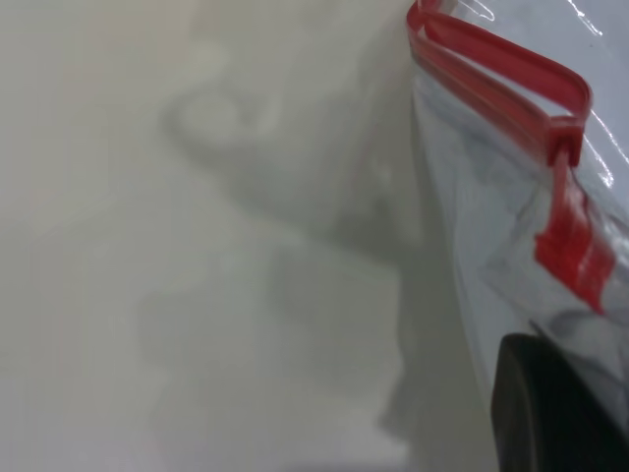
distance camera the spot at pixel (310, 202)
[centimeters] 26.0cm
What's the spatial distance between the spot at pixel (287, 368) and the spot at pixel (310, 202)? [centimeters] 7.2cm
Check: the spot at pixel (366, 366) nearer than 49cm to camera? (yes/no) yes
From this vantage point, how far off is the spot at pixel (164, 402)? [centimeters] 23.2cm
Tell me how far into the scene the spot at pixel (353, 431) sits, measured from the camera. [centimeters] 22.4cm
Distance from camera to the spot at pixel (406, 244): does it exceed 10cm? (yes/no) yes
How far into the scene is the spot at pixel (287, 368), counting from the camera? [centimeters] 23.5cm
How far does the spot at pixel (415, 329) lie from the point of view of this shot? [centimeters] 23.7cm
